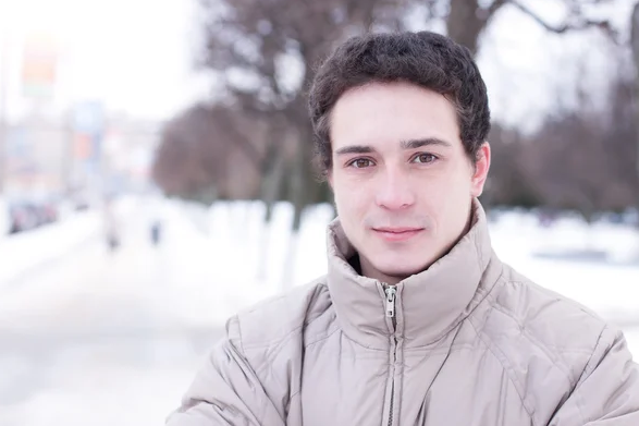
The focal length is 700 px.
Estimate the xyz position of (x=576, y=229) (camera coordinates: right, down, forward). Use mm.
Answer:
(14165, 900, 38467)

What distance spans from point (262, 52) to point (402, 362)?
11.0 metres

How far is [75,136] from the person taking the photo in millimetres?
14722

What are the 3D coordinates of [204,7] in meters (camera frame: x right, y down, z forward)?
(-2.04, -3.64, 12.35)

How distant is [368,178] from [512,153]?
3715 centimetres

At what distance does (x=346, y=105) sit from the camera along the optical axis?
174cm

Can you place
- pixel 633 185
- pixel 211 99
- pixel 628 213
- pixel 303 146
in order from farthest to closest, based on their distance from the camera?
pixel 628 213, pixel 633 185, pixel 211 99, pixel 303 146

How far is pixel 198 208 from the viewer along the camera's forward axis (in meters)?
52.3

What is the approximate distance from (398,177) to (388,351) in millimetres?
423

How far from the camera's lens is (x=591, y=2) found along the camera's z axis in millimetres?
6894

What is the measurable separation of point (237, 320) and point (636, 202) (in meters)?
30.3

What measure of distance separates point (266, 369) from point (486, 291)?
0.59 m

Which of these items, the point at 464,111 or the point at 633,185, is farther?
the point at 633,185

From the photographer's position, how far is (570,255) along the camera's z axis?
19.9 m

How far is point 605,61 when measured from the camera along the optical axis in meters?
22.3

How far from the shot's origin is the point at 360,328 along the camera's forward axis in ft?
5.62

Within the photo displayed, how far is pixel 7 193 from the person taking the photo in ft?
69.4

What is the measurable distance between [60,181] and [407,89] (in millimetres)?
26317

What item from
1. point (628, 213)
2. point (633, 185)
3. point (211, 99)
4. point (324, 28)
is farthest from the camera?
point (628, 213)

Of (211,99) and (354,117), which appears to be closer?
(354,117)

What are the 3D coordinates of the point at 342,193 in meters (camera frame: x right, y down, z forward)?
(0.06, -0.05, 1.79)

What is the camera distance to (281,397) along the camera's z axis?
175 centimetres

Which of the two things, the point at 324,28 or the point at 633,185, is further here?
the point at 633,185
